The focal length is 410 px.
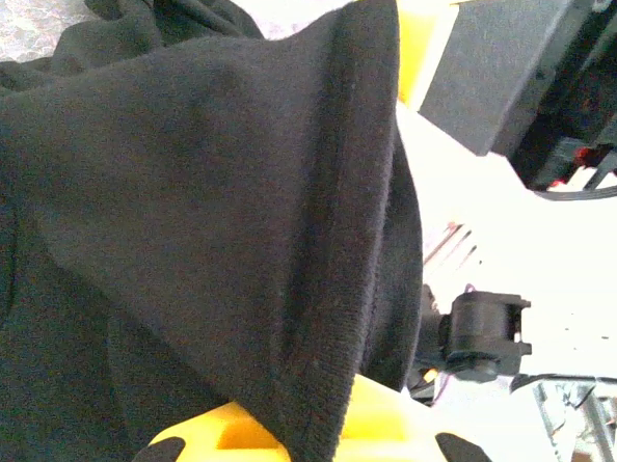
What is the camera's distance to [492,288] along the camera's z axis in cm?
75.5

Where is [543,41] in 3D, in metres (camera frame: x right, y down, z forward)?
(0.074, -0.060, 0.130)

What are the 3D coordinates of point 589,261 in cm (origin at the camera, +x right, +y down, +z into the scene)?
(44.4, 4.8, 64.3)

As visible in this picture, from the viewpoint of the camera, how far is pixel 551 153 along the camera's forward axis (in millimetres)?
149

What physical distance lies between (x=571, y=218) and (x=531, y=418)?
0.397 metres

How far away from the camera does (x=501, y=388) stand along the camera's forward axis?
2.283 feet

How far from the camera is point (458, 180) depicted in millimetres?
721

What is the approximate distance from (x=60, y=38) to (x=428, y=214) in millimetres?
524

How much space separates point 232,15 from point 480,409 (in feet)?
2.079

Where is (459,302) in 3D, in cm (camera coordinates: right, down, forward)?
(16.0, 7.6, 43.1)

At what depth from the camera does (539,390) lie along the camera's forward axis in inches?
32.48

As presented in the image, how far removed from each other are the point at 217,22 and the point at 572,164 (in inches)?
11.53

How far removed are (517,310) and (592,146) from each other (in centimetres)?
30.4

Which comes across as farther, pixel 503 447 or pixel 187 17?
pixel 503 447

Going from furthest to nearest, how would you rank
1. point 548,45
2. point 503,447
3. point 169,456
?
point 503,447
point 548,45
point 169,456

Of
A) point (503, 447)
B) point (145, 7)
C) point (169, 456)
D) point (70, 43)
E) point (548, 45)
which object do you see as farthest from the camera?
point (503, 447)

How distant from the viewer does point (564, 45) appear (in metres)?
0.139

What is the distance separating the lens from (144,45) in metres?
0.281

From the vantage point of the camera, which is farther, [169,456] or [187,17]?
[187,17]

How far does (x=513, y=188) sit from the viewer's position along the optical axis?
0.672m

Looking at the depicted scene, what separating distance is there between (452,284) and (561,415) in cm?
51.3

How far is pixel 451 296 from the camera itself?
0.637 meters

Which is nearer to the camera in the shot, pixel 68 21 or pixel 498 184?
pixel 68 21
